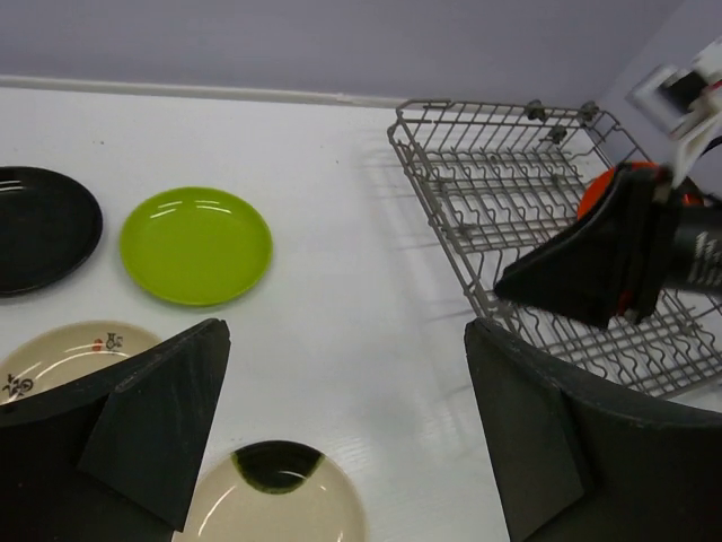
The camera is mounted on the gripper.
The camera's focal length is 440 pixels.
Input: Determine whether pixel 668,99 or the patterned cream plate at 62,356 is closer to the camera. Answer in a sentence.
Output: Of pixel 668,99 and the patterned cream plate at 62,356, the camera is closer to pixel 668,99.
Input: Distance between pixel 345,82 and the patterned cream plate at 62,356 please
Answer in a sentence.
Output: The 3D distance between pixel 345,82 and the patterned cream plate at 62,356 comes to 549 mm.
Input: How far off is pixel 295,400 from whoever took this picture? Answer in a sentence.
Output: From the viewpoint of this photo, pixel 295,400 is 416 mm away.
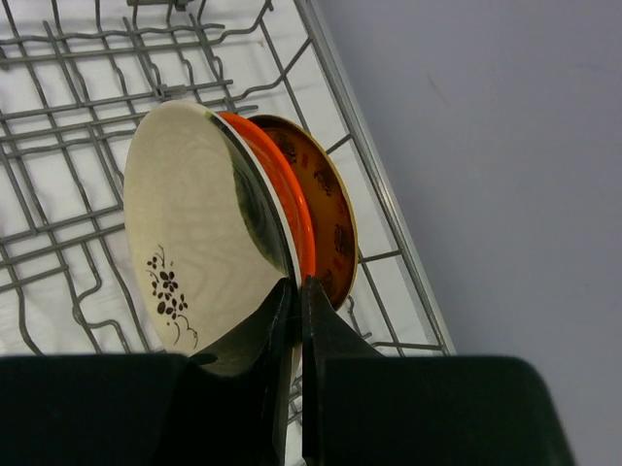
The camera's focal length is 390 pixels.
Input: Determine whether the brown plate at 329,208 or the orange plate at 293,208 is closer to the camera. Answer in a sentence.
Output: Of the brown plate at 329,208 and the orange plate at 293,208, the camera is closer to the orange plate.
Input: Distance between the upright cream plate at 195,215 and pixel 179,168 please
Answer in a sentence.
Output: The 3D distance between the upright cream plate at 195,215 and pixel 179,168 comes to 24 mm.
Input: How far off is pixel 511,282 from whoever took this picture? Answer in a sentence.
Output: From the viewpoint of this photo, pixel 511,282 is 385 mm away.
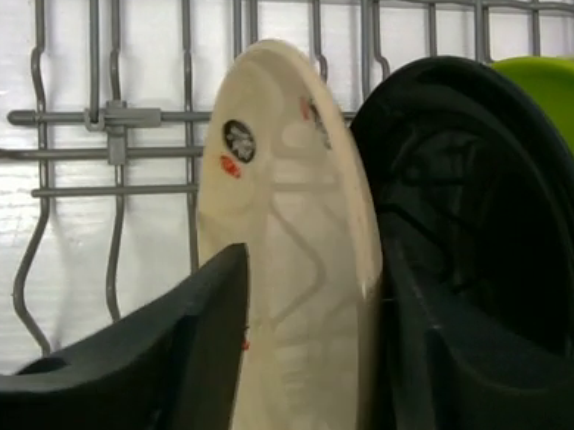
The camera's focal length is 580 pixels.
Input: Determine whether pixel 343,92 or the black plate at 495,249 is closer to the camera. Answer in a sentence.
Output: Of pixel 343,92 and the black plate at 495,249, the camera is closer to the black plate at 495,249.
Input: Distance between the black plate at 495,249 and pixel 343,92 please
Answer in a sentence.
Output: The 3D distance between the black plate at 495,249 and pixel 343,92 comes to 123 mm.
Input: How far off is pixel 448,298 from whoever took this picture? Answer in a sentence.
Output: From the viewpoint of this photo, pixel 448,298 is 102 mm away.
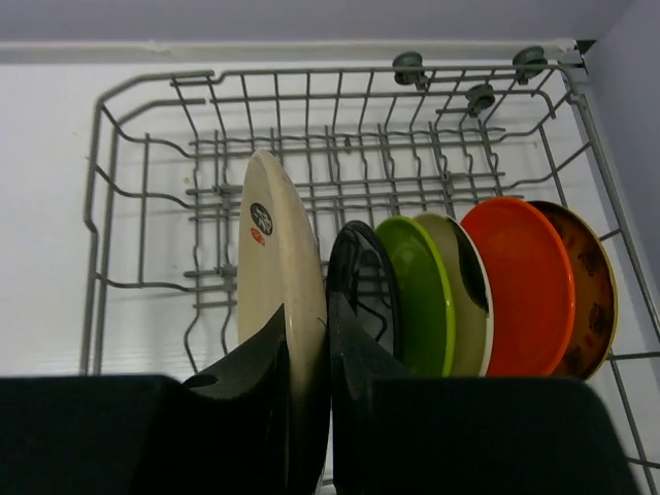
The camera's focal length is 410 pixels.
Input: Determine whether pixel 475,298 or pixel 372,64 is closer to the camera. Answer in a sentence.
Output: Of pixel 475,298 and pixel 372,64, the camera is closer to pixel 475,298.
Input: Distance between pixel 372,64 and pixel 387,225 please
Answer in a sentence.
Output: The 3D distance between pixel 372,64 and pixel 387,225 comes to 269 mm.
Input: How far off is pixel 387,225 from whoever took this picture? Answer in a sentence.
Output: From the viewpoint of this photo, pixel 387,225 is 310 mm away.
